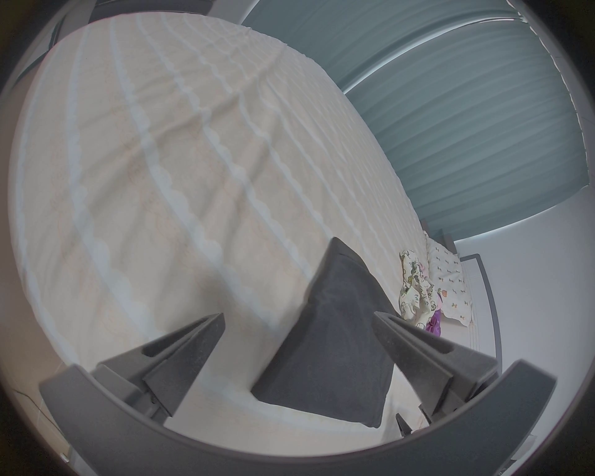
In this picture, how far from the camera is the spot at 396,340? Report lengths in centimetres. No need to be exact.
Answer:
6 cm
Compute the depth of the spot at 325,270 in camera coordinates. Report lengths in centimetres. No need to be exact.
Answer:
20 cm
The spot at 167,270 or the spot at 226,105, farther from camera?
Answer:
the spot at 226,105
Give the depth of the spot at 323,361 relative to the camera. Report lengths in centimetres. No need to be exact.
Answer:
15 cm
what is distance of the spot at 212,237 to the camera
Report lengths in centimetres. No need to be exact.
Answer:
13 cm
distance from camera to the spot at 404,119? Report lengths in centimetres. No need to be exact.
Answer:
97 cm
